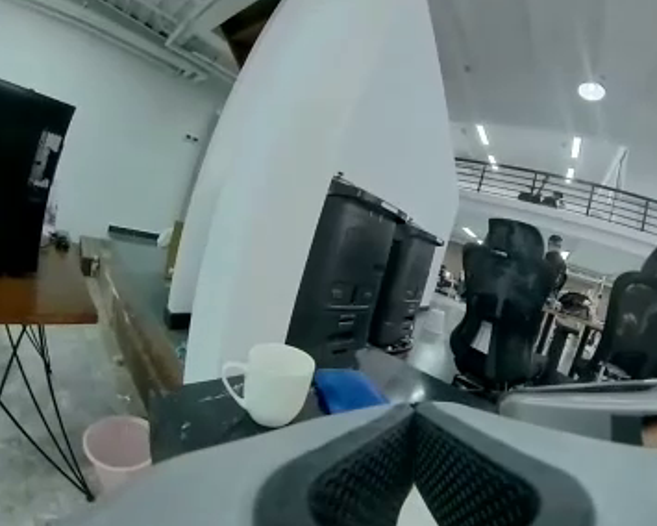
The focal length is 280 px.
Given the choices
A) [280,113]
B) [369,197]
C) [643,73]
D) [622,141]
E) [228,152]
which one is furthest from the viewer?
[622,141]

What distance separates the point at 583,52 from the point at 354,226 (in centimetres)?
572.6

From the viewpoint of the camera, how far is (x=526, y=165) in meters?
5.788

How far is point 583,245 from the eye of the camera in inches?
175.91

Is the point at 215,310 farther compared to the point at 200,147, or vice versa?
the point at 200,147

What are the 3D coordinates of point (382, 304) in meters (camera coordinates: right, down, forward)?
(0.376, 0.301, 1.972)

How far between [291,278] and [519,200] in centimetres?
627.1

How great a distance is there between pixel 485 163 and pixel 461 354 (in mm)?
6418

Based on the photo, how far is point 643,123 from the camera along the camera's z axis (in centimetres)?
298.7

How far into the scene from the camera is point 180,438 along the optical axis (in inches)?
10.41

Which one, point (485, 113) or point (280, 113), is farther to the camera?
point (485, 113)

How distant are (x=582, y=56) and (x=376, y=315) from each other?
581.4cm

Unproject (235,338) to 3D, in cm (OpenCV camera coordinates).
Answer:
(-27.3, 21.3, 81.9)

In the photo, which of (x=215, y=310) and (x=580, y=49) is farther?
(x=580, y=49)

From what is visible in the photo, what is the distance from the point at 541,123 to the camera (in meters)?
4.685

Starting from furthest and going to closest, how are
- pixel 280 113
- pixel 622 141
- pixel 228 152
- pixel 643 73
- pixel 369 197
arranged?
1. pixel 622 141
2. pixel 643 73
3. pixel 228 152
4. pixel 369 197
5. pixel 280 113

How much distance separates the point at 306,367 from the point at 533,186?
23.263 ft

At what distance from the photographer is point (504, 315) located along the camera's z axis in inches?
45.08

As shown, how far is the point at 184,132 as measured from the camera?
3848 mm

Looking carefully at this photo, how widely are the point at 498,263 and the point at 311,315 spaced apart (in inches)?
35.79

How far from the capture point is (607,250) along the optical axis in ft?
13.243

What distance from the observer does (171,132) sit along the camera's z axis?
3714 mm

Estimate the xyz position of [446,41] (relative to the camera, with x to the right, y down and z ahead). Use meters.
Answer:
(2.054, -4.511, 4.411)
